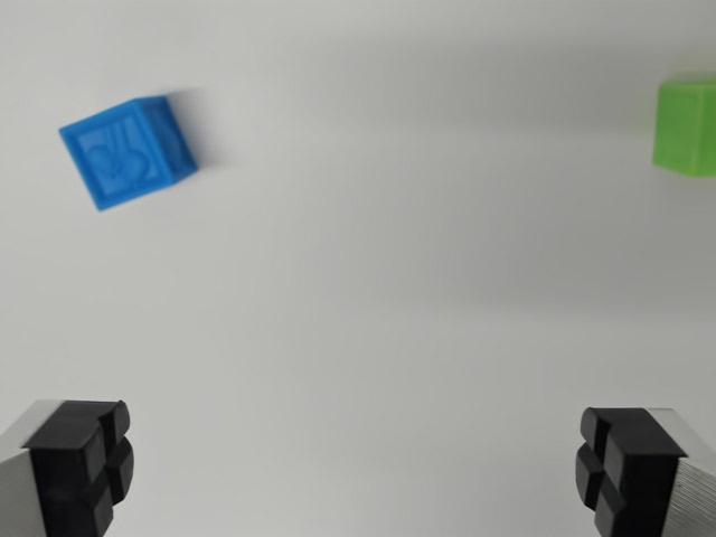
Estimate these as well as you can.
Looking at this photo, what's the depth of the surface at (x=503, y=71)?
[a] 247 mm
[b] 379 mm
b
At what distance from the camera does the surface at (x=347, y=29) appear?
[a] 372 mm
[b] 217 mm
a
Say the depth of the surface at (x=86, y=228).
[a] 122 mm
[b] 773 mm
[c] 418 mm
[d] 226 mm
c
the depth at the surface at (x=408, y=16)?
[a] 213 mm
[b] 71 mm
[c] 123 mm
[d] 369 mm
d
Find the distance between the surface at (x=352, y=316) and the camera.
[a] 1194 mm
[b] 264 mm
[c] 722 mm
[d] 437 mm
d
